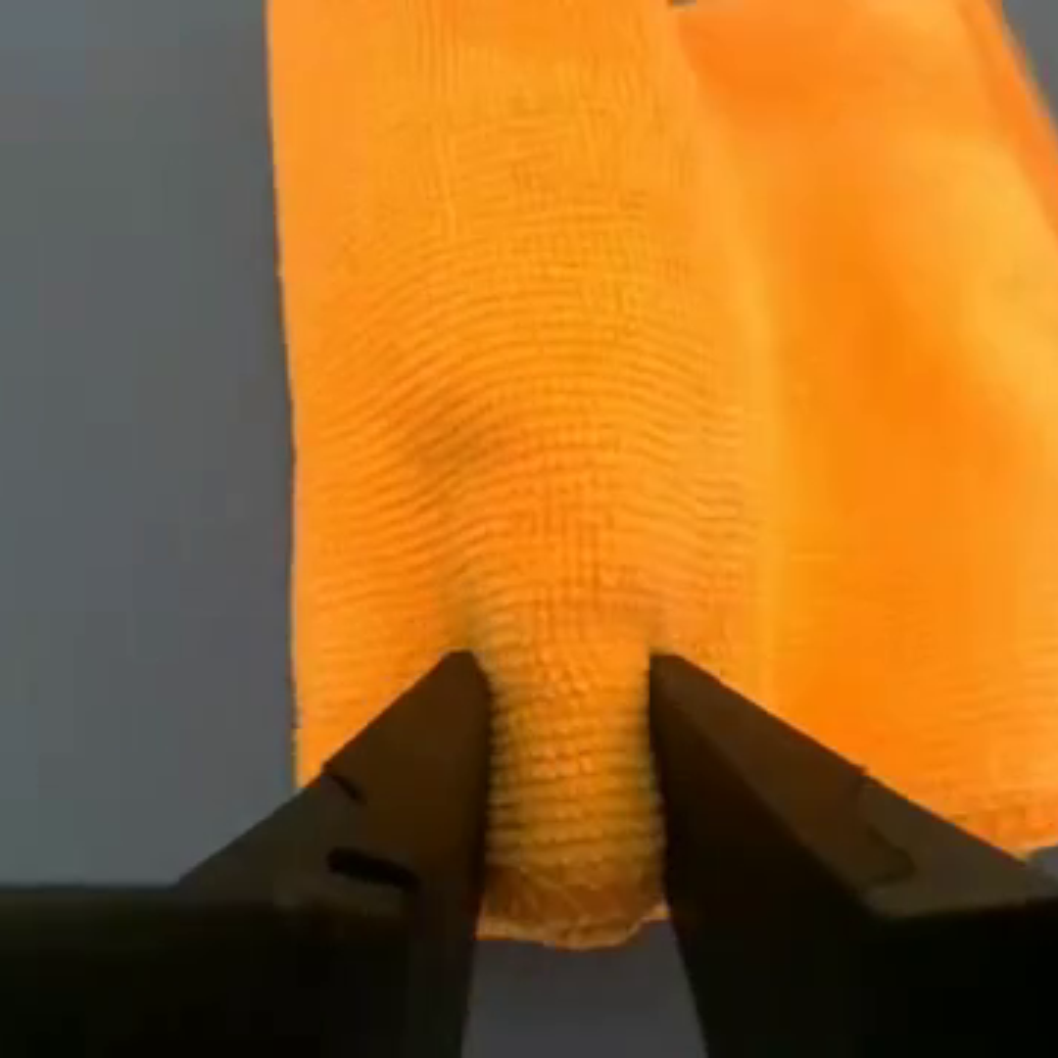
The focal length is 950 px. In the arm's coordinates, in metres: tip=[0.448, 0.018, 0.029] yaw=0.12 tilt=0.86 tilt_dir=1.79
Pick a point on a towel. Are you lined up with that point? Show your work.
Towel: at (733, 415)
Where the gripper would land if lowered straight down: (556, 695)
Error right in the picture ≈ 0.023 m
Error up in the picture ≈ 0.031 m
Picture right, in the arm's axes = (cos(yaw), sin(yaw)) = (cos(0.12), sin(0.12)) = (0.993, 0.120)
Picture up, in the arm's axes = (-sin(yaw), cos(yaw)) = (-0.120, 0.993)
Move = error right × picture right + error up × picture up = 0.023 × (0.993, 0.120) + 0.031 × (-0.120, 0.993) = (0.019, 0.034) m
Target = tip + move = (0.448, 0.018) + (0.019, 0.034) = (0.467, 0.052) m
Distance to move = √(0.019² + 0.034²) = 0.039 m
Lined up (within 0.02 m)? 0.039 ≥ 0.02, so no
